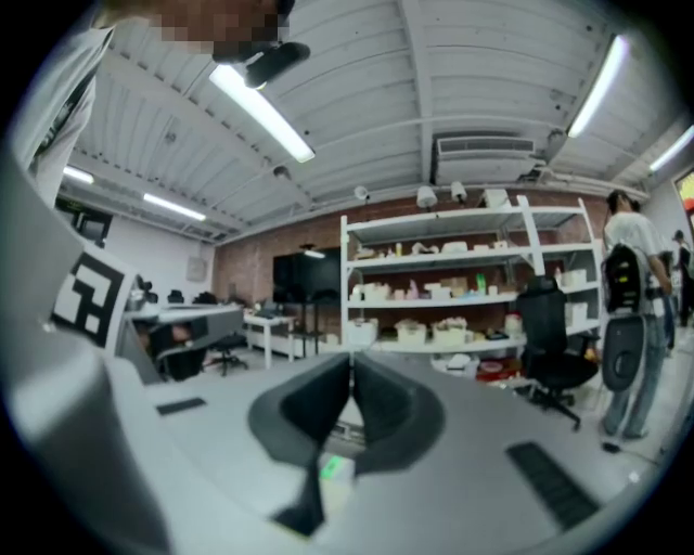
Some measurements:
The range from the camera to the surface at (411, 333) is 136.2cm.
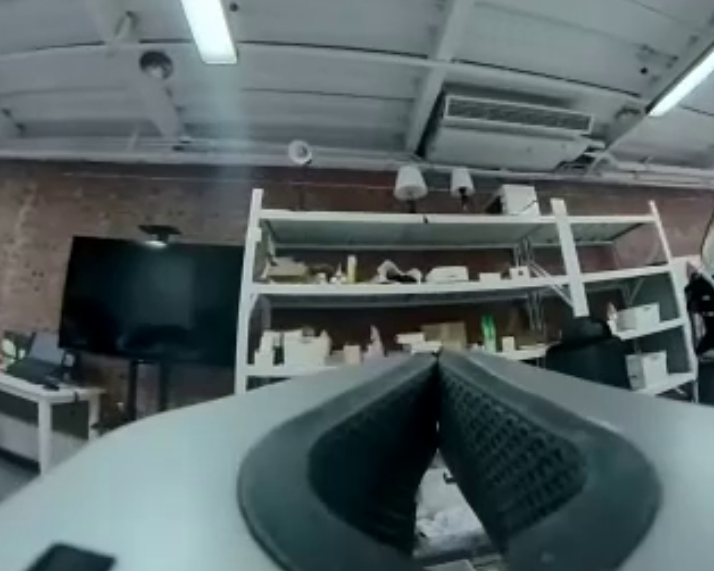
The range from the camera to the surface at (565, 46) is 159.8cm.
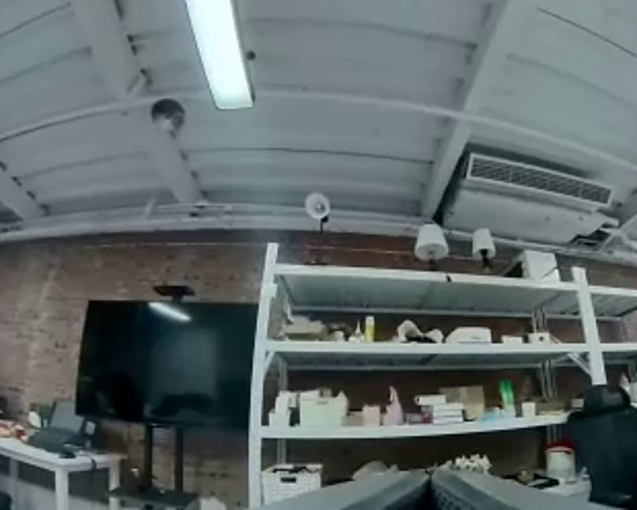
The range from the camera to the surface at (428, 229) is 186.3cm.
